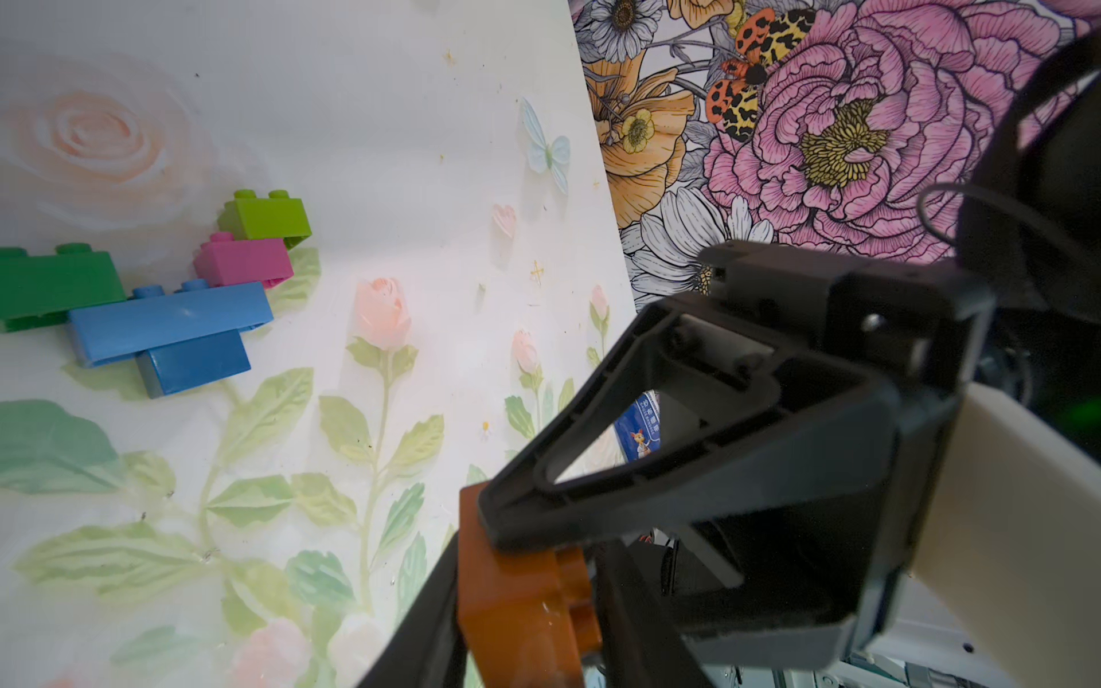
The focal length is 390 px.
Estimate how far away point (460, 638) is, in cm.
6.3
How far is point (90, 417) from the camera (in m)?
0.16
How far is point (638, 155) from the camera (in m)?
0.67
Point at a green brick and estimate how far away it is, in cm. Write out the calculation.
Location: (258, 218)
Opposite edges: (262, 238), (271, 192)
Size in the image = √((271 - 262)² + (238 - 192)²) = 47 px
Real size ≈ 2.5 cm
Distance = focal length × real size / size in the image = 390 × 2.5 / 47 = 20.7 cm
